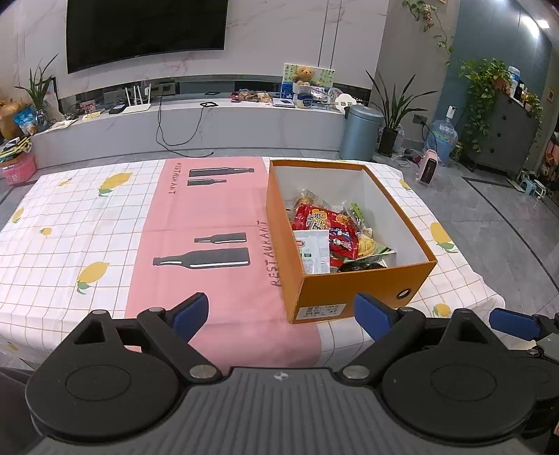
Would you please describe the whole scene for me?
A table with a patterned covering stands in a room, holding an open box of packaged items and some flat, dark bottle-shaped pieces. Behind it are a low white cabinet, a wall-mounted screen and several green plants. Black gripper parts are visible along the bottom of the view.
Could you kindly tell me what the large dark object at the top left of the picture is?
It is a flat black screen, which looks like a television mounted on the wall.
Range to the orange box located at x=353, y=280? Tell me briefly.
Along the camera's viewing axis, the orange box located at x=353, y=280 is 31 centimetres out.
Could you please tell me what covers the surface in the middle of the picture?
It is covered with a white patterned cloth that has yellow fruit designs and a pink band down the middle.
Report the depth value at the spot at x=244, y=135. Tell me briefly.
Measured from the camera, the spot at x=244, y=135 is 163 centimetres away.
